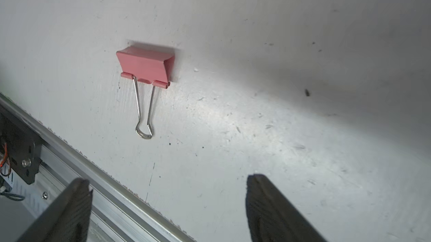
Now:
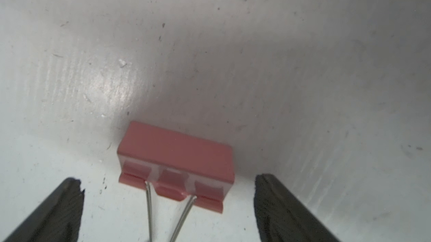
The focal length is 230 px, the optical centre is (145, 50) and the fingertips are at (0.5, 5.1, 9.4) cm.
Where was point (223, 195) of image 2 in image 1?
[165, 76]
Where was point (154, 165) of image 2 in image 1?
[135, 63]
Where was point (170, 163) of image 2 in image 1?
[139, 59]
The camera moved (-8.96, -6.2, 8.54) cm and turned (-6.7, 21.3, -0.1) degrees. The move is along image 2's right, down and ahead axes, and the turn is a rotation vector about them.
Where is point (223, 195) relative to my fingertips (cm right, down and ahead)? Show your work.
Match in image 1: (165, 76)
Lens distortion: small
Without the rotation = (165, 76) rotated by (6.7, -21.3, 0.1) degrees = (78, 49)
Parallax in y = 49 - 195 = -146 px
Pixels from centre = 49 - 50 = -1 px
Depth = (focal length * move down - pixels from centre * move ahead) / parallax = (230 * (-6.2) - (-1) * 8.54) / (-146) = (-1426 - (-8.54)) / (-146) = -1417.46 / (-146) = 9.7 cm
Right of the camera: about 3.3 cm
Down from the camera: about 5.7 cm
From the fingertips = (right, down, depth) - fingertips = (3.3, 5.7, 9.7) - (0.5, 5.1, 9.4) = (2.8, 0.6, 0.3) cm
Would closing now pinch that exact spot? maybe
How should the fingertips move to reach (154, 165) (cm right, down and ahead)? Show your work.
Match in image 1: (135, 63)
Lens distortion: small
Without the rotation = (135, 63) rotated by (6.7, -21.3, 0.1) degrees = (43, 36)
Parallax in y = 36 - 165 = -129 px
Pixels from centre = 36 - 50 = -14 px
Depth = (focal length * move down - pixels from centre * move ahead) / parallax = (230 * (-6.2) - (-14) * 8.54) / (-129) = (-1426 - (-119.56)) / (-129) = -1306.44 / (-129) = 10.1 cm
Right of the camera: about 0.4 cm
Down from the camera: about 4.7 cm
From the fingertips = (right, down, depth) - fingertips = (0.4, 4.7, 10.1) - (0.5, 5.1, 9.4) = (-0.1, -0.4, 0.7) cm
Would closing now pinch that exact spot? maybe
